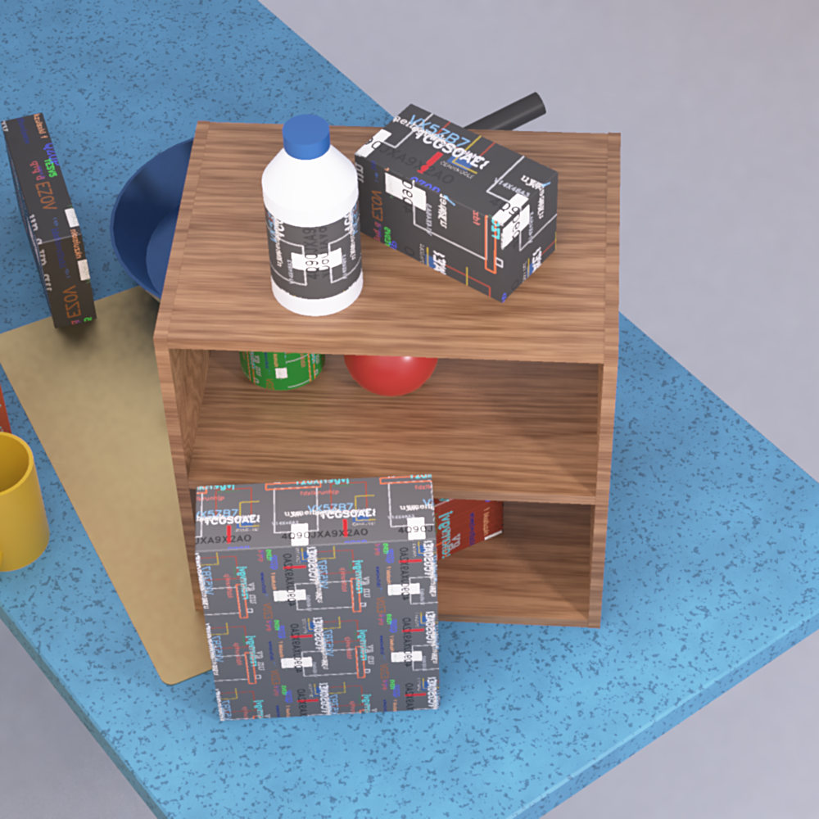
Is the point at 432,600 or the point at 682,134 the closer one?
the point at 432,600

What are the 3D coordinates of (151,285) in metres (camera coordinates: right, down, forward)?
(-0.223, -0.107, 1.933)

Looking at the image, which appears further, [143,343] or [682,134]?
[682,134]

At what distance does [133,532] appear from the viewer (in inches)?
69.34

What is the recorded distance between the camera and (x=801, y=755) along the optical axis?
2.319 meters

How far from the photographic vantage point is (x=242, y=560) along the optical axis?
1.501m

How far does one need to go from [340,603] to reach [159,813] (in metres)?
0.214

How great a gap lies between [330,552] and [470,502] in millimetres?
219

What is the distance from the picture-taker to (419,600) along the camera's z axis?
154.4 cm

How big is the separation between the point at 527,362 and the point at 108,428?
0.381 meters

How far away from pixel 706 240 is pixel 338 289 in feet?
4.682

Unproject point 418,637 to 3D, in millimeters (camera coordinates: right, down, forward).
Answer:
(6, 161, 1575)

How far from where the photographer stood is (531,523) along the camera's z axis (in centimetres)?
174.6

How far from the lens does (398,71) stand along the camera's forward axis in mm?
3081

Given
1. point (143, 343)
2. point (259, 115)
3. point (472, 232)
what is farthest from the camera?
point (259, 115)

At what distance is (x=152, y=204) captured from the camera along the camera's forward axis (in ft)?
6.530

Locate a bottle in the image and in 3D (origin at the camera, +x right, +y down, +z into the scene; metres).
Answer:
(312, 221), at (-0.062, -0.121, 1.434)

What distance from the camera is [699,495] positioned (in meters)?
1.776
